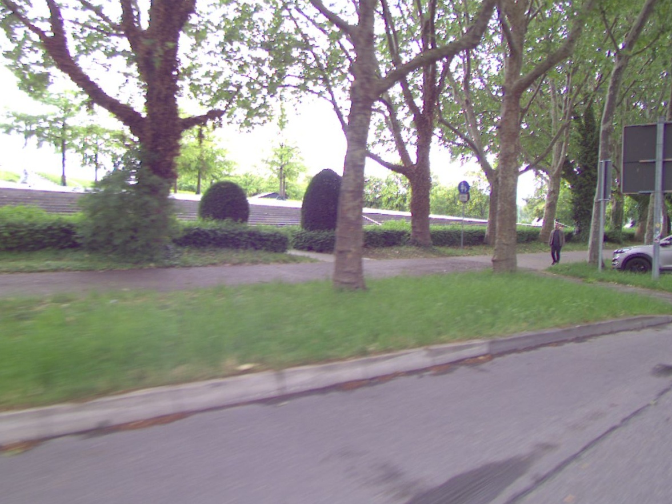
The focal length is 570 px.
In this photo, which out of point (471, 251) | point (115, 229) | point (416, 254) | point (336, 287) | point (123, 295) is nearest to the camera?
point (123, 295)

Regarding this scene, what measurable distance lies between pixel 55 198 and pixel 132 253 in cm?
1333

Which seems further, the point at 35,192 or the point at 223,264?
the point at 35,192

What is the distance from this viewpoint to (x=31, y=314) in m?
6.53

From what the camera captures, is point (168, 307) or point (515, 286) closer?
point (168, 307)

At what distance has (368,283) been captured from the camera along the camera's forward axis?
11518 mm

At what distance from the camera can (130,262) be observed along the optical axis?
1362cm

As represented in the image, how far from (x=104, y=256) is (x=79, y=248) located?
1407mm

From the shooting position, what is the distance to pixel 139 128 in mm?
14724

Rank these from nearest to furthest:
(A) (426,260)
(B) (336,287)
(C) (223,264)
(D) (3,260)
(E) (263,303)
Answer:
(E) (263,303)
(B) (336,287)
(D) (3,260)
(C) (223,264)
(A) (426,260)

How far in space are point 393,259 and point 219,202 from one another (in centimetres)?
650

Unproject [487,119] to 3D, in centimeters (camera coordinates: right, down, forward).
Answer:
(975, -838, 3884)

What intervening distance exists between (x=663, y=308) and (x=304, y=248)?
48.3ft

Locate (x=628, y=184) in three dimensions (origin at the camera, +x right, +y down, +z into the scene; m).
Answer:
(8.40, -1.92, 17.96)

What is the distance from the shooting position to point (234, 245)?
1870 cm

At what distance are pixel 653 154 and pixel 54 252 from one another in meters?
16.7

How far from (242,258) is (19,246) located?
19.9ft

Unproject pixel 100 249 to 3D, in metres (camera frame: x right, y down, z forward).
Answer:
(-6.02, -0.04, 13.83)

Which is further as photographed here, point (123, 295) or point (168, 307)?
point (123, 295)

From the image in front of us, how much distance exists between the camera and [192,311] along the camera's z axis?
714 centimetres

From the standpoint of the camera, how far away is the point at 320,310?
25.8ft

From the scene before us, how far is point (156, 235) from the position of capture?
14274mm

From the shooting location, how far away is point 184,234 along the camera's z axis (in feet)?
57.5
